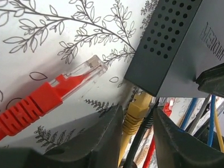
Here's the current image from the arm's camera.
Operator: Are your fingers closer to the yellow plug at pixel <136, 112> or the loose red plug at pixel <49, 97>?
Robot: the yellow plug
